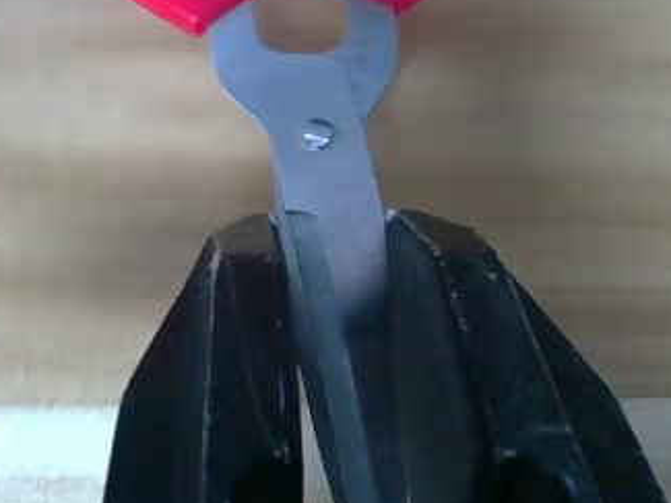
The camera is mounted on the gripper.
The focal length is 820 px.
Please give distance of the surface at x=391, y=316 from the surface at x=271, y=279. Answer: 0.8 inches
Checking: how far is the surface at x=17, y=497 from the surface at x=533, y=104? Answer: 3.7 inches
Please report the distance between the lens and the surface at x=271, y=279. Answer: 3.3 inches
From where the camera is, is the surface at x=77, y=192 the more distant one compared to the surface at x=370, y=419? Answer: yes
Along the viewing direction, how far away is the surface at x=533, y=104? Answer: 4.9 inches
